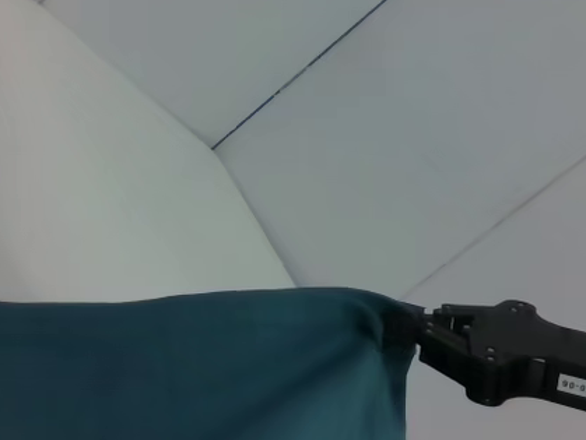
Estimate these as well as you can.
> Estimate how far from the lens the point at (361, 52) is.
1196 millimeters
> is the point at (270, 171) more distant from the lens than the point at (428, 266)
yes
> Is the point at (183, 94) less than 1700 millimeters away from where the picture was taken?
yes
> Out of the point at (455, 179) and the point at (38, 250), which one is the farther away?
the point at (455, 179)
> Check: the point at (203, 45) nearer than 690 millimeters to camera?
no
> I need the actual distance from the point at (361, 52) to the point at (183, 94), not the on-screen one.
255 millimeters
